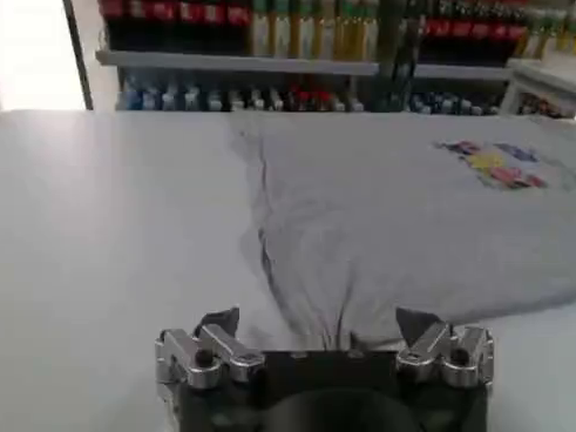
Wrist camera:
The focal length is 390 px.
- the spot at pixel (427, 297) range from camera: 26.7 centimeters
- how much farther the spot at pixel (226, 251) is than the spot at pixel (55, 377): 9.9 centimeters
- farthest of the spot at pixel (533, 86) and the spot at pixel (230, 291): the spot at pixel (533, 86)
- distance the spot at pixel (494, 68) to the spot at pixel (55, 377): 155.7 centimeters
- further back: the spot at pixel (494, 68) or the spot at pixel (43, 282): the spot at pixel (494, 68)
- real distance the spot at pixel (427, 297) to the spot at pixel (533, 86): 119.9 centimeters
